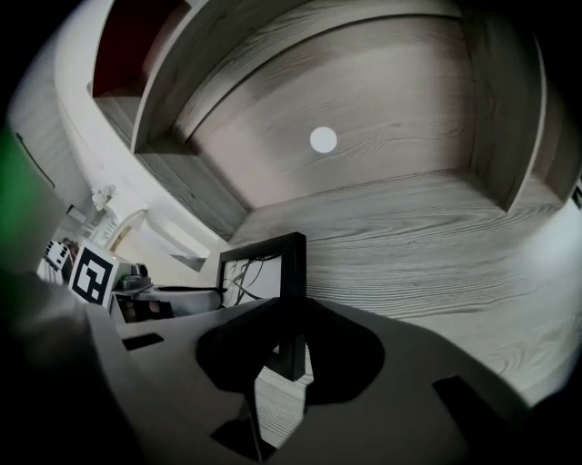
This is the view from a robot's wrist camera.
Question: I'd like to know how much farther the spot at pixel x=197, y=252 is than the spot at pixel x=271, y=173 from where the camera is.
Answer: 71.5 centimeters.

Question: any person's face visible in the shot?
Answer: No, none visible

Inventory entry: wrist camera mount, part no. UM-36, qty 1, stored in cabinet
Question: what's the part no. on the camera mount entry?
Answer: UM-36

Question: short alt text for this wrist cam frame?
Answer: Gripper facing a wooden shelf

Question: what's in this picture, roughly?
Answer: A fisheye view from a gripper with dark fingertips, facing a light wood-grain shelf with a white round spot on its back panel, a black frame in front and a black-and-white marker cube at left.

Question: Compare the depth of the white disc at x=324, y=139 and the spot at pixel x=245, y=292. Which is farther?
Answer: The white disc at x=324, y=139.

